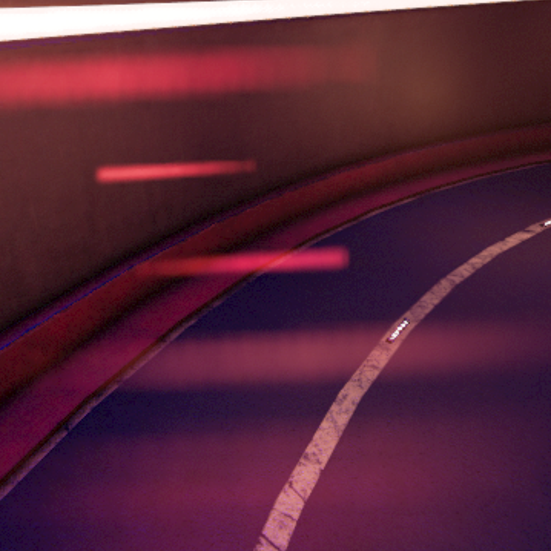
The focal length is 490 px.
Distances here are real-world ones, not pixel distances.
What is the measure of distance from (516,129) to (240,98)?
1785 cm

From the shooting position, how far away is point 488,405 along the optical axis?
1169 centimetres

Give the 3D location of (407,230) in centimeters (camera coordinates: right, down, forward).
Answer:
(490, -184, 1959)

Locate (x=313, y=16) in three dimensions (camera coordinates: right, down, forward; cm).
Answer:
(149, -1015, 1839)

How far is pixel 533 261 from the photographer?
57.2 ft

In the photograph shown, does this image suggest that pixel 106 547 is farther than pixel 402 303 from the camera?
No

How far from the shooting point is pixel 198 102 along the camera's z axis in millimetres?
15164

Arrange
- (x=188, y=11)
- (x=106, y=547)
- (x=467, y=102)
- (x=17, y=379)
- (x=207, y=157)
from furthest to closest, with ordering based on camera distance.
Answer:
(x=467, y=102)
(x=207, y=157)
(x=188, y=11)
(x=17, y=379)
(x=106, y=547)

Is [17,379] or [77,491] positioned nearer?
[77,491]

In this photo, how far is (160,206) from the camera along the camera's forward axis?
15.1 meters

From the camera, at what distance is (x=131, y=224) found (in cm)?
1423

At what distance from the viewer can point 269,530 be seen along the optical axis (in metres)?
8.96

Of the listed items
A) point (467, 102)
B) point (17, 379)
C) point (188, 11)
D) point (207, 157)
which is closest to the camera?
point (17, 379)

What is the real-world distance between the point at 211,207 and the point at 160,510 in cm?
1040

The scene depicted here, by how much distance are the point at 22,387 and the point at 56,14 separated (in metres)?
8.97

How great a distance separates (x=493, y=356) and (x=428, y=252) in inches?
221

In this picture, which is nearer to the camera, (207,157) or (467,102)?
(207,157)

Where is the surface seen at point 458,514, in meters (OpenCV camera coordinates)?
(2.96, 3.92, 9.43)

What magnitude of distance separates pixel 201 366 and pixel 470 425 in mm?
5934

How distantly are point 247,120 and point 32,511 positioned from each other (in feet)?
43.8

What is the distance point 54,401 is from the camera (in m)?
11.1

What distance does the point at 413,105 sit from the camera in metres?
23.9

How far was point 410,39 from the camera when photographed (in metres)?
22.1
